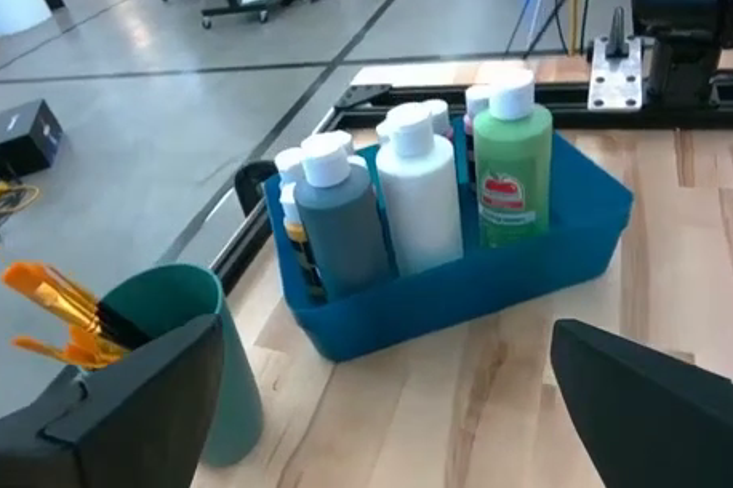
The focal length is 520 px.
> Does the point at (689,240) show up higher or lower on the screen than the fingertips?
The point at (689,240) is higher in the photo.
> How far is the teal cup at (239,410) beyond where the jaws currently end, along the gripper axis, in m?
The axial distance from the jaws to the teal cup at (239,410) is 0.169 m.
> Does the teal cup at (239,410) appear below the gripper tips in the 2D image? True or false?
True.
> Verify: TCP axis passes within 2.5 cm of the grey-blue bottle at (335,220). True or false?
false
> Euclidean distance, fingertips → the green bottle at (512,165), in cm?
From the fingertips, the distance to the green bottle at (512,165) comes to 25.1 cm.
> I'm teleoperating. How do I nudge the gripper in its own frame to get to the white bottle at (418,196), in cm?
The fingertips will meet the white bottle at (418,196) after a gripper-frame move of 3.6 cm right, 2.4 cm down and 21.7 cm forward.
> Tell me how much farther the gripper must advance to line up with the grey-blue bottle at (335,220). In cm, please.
The remaining forward travel before the fingers are even with the grey-blue bottle at (335,220) is 20.0 cm.
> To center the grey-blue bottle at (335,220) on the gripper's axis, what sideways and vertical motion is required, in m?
Aligning the claw with the grey-blue bottle at (335,220) in the end effector's frame takes 0.015 m left and 0.034 m down.
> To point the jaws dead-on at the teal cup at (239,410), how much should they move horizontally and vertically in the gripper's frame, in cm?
To center the teal cup at (239,410) on the tool axis, the gripper moves 7.4 cm left and 14.8 cm down.
